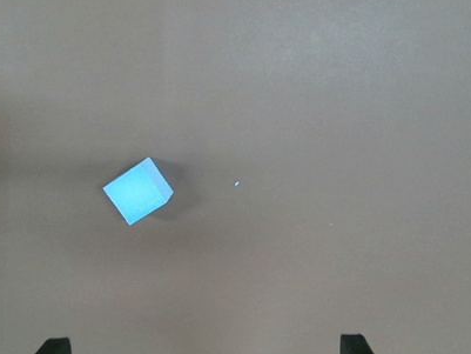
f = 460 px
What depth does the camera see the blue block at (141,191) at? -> The camera is 58.2 centimetres from the blue block at (141,191).
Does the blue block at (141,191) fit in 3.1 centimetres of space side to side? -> No.
